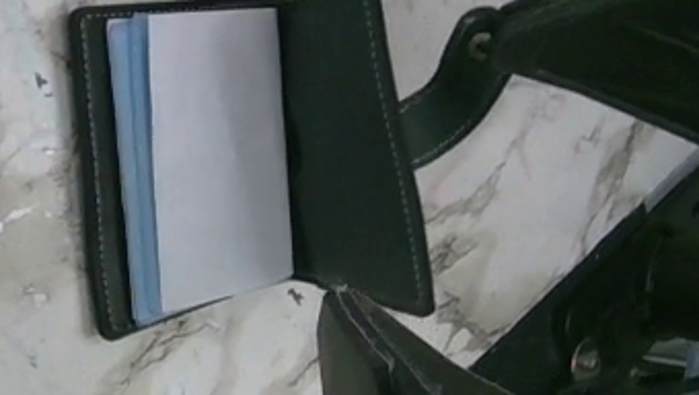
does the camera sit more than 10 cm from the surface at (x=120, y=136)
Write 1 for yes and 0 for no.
1
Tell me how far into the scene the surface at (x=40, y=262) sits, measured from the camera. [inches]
The depth is 10.2 in.
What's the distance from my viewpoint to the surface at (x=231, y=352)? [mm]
Somewhere near 323 mm.
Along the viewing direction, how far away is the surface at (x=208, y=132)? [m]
It's 0.289 m away.
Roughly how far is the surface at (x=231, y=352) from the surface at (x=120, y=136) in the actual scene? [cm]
Roughly 9.8 cm in a straight line.
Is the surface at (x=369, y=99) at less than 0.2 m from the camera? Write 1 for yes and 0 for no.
0
